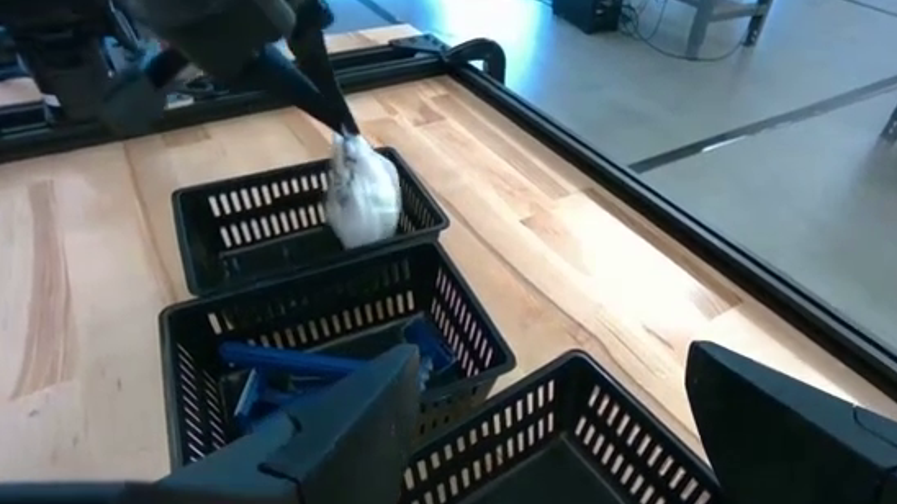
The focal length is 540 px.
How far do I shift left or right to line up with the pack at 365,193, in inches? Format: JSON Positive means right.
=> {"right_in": -4.2}
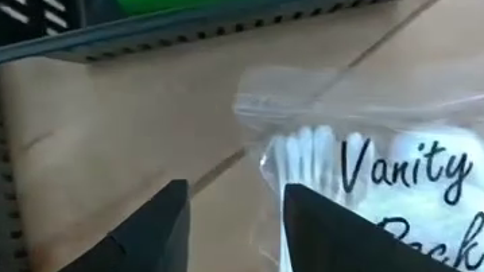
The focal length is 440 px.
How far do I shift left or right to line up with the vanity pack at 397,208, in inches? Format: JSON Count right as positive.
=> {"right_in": 1.9}
